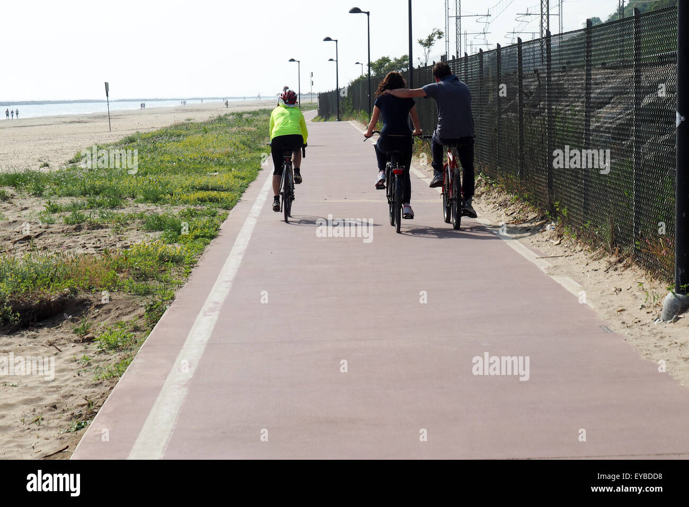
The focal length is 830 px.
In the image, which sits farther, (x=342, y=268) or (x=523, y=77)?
(x=523, y=77)

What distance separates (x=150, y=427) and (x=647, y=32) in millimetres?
5777

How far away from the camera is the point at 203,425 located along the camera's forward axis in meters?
4.77

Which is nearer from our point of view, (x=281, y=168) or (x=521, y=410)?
(x=521, y=410)

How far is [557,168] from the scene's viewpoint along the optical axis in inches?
426

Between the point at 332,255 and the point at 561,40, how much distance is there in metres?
4.05

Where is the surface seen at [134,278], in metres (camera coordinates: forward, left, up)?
(8.61, 2.17, -0.26)

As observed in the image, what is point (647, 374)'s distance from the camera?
5469mm

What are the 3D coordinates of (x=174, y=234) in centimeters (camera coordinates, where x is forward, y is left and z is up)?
(1109, 226, 25)

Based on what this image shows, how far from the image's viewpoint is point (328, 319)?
700 centimetres

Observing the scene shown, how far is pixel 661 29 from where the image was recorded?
743 centimetres

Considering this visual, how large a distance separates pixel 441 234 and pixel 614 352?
5.27m

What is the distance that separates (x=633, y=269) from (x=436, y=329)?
2.49m

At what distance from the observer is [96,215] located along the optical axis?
43.0 ft

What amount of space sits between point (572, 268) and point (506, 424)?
14.5 ft

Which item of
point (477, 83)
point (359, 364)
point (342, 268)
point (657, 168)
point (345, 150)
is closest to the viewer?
point (359, 364)

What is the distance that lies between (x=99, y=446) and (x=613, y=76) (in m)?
6.45

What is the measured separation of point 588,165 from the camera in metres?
9.53

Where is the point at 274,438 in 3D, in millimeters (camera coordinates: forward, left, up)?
(4551, 380, -1010)

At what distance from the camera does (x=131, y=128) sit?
73750 millimetres

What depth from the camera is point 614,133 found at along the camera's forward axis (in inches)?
341

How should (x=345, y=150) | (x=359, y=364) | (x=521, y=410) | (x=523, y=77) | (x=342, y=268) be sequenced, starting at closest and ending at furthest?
1. (x=521, y=410)
2. (x=359, y=364)
3. (x=342, y=268)
4. (x=523, y=77)
5. (x=345, y=150)

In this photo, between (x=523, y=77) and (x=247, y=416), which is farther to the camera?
(x=523, y=77)
